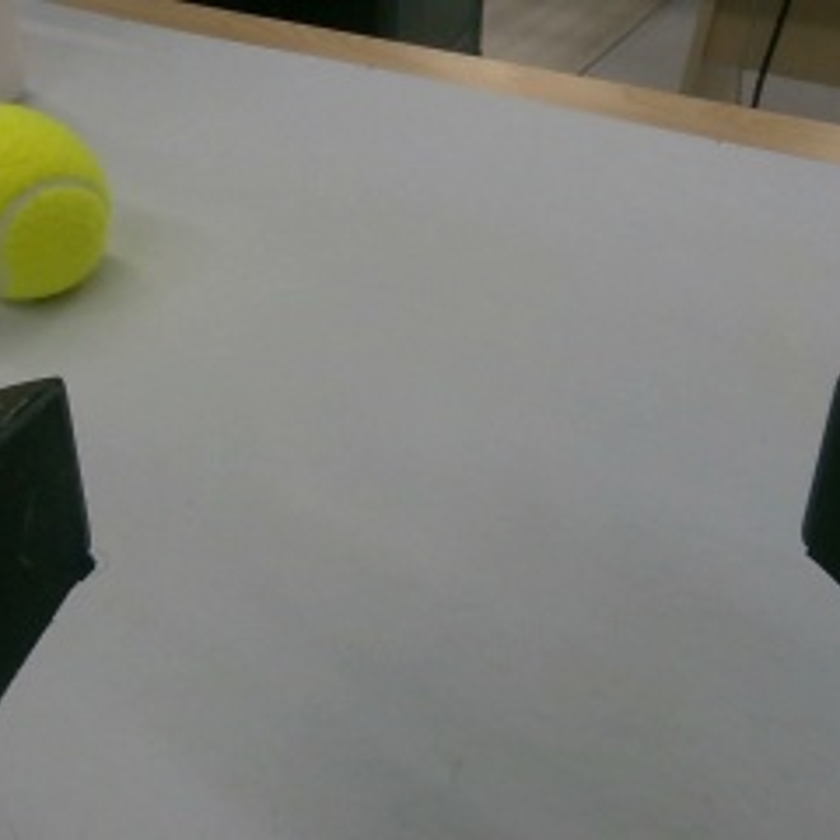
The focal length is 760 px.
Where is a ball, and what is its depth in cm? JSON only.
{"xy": [8, 197], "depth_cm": 24.4}
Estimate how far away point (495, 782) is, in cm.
16.1
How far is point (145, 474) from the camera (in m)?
0.23
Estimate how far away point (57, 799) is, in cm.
15.9
